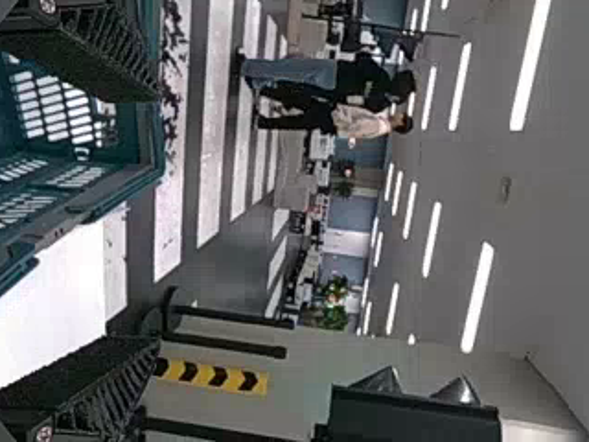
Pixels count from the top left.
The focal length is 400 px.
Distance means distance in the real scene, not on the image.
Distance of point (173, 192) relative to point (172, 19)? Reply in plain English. 3.4ft or so.
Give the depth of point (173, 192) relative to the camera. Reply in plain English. Maybe 8.8ft.
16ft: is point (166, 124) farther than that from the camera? No
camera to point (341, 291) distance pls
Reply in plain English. About 36.8ft from the camera.
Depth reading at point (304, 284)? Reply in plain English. I'd estimate 34.0ft.
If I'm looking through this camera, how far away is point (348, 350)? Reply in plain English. The depth is 9.5ft.
